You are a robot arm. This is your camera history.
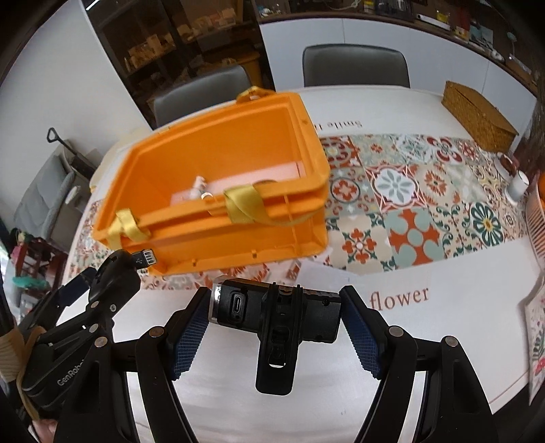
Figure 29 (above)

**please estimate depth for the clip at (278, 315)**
4.0 in.

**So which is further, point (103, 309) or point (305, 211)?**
Point (305, 211).

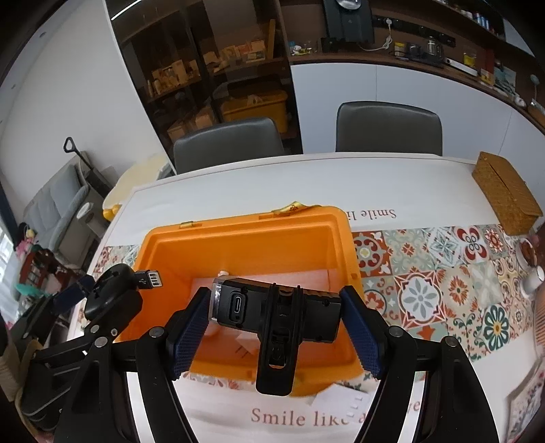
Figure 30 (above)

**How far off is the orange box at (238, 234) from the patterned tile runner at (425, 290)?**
12.9 in.

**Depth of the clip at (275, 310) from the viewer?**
4.0 in.

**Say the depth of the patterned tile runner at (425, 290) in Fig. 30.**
11.5 in.

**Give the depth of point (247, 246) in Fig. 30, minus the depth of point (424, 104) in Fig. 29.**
-5.2 in.

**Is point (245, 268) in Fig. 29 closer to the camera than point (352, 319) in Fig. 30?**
No.

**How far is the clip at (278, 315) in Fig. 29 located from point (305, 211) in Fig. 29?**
4.2 in.

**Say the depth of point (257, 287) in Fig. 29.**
4.3 in.

